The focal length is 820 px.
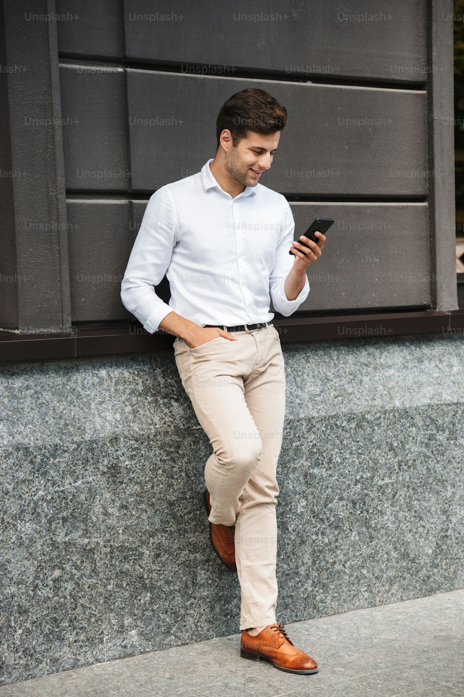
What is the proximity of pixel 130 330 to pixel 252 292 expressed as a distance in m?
0.67

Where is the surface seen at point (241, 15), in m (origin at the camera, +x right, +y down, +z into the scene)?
(0.05, -1.89, 4.66)

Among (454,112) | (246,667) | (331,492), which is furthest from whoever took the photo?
(454,112)

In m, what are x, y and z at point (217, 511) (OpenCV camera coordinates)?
(-0.07, 0.77, 3.91)

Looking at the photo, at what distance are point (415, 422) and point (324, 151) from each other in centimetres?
170

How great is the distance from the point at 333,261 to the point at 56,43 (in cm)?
202

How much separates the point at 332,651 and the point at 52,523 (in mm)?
1509

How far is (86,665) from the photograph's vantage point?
3871mm

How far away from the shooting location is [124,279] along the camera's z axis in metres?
4.02

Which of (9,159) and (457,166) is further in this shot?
(457,166)

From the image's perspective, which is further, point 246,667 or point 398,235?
point 398,235

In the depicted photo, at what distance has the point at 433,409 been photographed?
4.90m

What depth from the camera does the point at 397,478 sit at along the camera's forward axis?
4781 mm

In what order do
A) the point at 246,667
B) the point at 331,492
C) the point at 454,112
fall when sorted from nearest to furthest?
the point at 246,667 → the point at 331,492 → the point at 454,112

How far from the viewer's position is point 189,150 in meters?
4.53

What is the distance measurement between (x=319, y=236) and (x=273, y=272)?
21.5 inches

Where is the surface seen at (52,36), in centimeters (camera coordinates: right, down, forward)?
(-88, -153, 403)

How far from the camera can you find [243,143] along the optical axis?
386 cm

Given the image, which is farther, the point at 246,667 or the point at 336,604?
the point at 336,604

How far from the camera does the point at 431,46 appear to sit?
5.21 metres

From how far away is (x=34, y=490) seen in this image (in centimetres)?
376

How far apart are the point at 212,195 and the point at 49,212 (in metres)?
0.82

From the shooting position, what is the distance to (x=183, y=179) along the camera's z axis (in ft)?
13.3
